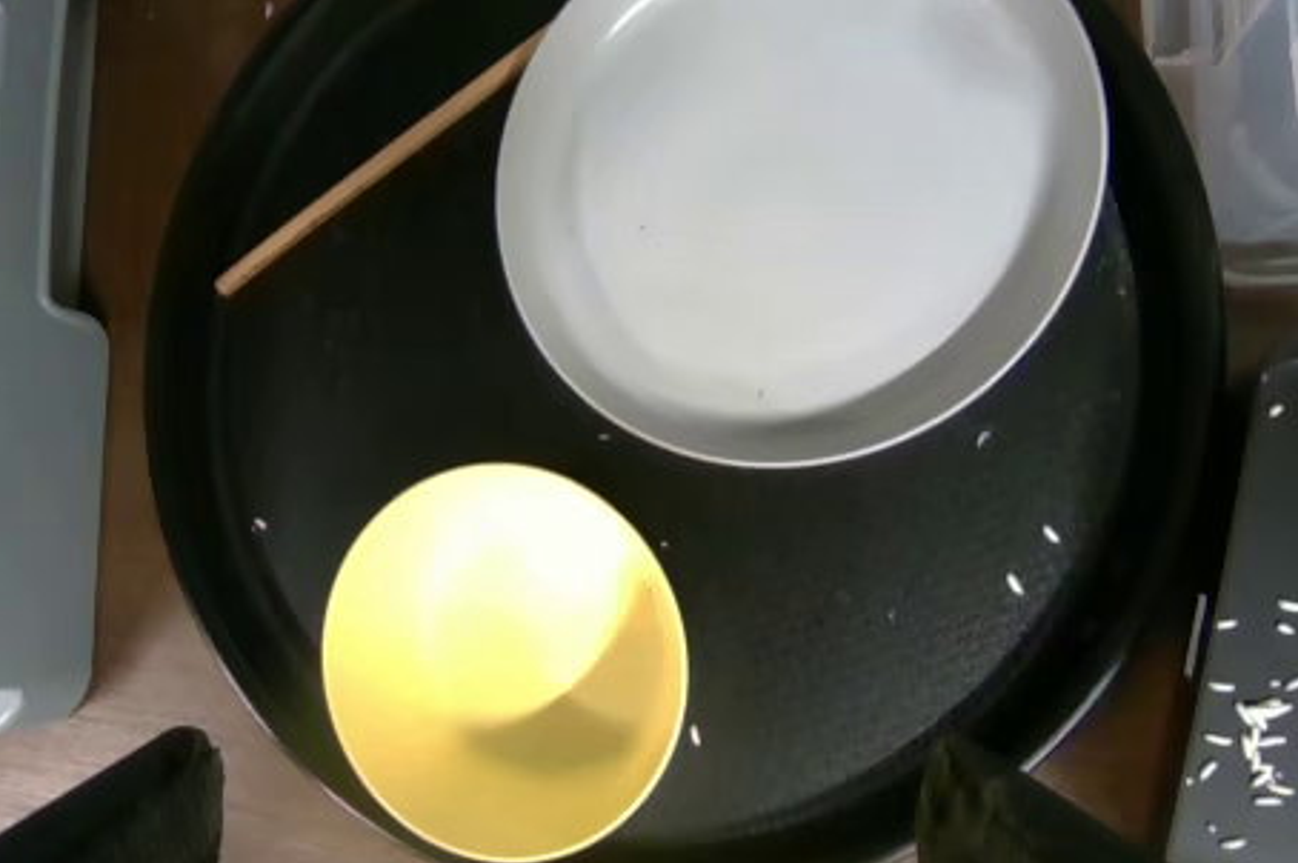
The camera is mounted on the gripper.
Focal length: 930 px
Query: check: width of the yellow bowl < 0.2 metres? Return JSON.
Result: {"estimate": true}
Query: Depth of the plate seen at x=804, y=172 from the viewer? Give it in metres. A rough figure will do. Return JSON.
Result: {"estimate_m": 0.30}
